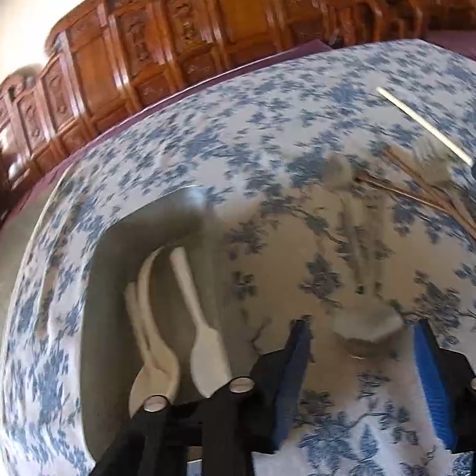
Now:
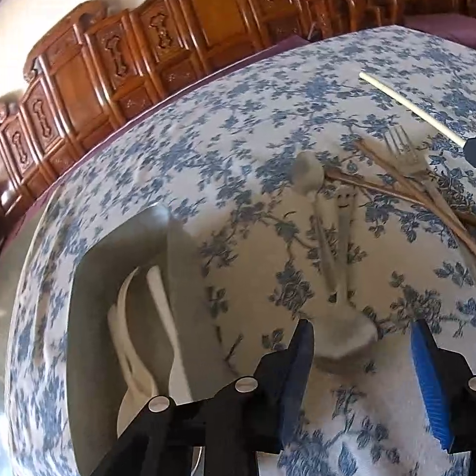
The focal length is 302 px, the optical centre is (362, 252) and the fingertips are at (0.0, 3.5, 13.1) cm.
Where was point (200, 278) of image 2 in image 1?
[227, 263]
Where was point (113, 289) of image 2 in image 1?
[133, 267]
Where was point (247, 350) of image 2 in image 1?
[274, 334]
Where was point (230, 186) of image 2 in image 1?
[259, 178]
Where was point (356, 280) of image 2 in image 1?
[383, 275]
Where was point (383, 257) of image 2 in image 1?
[408, 256]
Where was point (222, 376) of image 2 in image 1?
[247, 358]
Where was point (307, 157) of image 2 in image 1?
[339, 158]
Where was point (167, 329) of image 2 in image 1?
[191, 310]
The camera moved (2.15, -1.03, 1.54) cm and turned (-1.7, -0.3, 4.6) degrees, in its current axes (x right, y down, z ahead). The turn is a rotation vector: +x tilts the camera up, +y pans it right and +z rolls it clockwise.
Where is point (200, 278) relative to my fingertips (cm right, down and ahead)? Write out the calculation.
In image 1: (227, 263)
Lens distortion: too large to triangulate
Estimated depth ≈ 20.9 cm
Right of the camera ≈ -12.6 cm
Down from the camera ≈ 2.0 cm
From the fingertips = (right, down, depth) − fingertips = (-12.6, 2.0, 20.9) − (0.0, 3.5, 13.1) = (-12.6, -1.5, 7.8) cm
Between the fingers? no
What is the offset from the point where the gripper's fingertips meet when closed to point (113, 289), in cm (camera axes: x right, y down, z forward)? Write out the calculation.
In image 1: (133, 267)
Lens distortion: too large to triangulate
Estimated depth ≈ 21.3 cm
Right of the camera ≈ -23.8 cm
Down from the camera ≈ 3.5 cm
From the fingertips = (right, down, depth) − fingertips = (-23.8, 3.5, 21.3) − (0.0, 3.5, 13.1) = (-23.8, 0.0, 8.2) cm
Between the fingers? no
